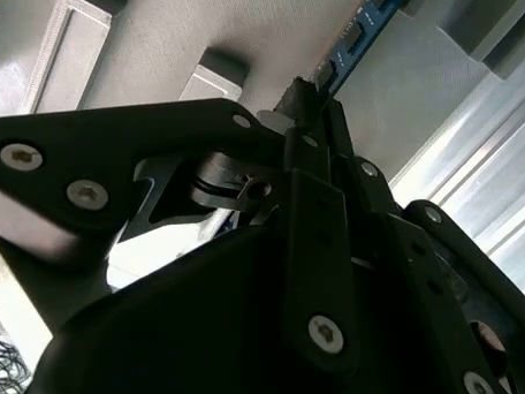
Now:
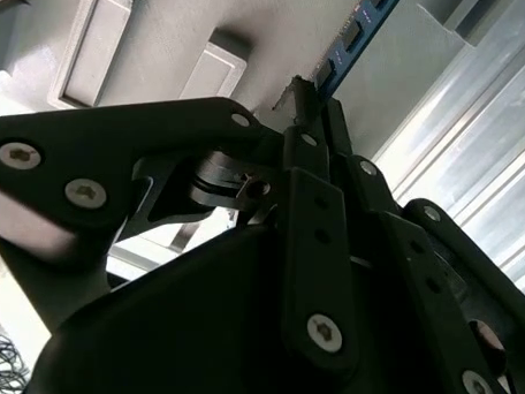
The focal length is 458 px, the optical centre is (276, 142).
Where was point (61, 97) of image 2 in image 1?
hidden
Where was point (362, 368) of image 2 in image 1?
on the gripper
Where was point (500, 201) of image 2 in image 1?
[520, 238]
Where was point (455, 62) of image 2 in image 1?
[476, 91]
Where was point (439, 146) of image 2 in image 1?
[455, 179]
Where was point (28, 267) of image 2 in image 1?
on the gripper
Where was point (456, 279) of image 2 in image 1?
on the gripper
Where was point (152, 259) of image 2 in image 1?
hidden
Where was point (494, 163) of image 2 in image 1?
[515, 197]
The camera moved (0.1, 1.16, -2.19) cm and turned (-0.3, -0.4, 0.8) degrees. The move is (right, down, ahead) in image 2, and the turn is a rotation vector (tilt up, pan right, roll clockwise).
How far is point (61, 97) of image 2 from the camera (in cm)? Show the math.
In image 1: hidden, so can't triangulate
Estimated depth ≈ 18.7 cm
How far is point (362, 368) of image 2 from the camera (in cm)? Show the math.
In image 1: it moves with the camera, so can't triangulate
Estimated depth ≈ 7.1 cm
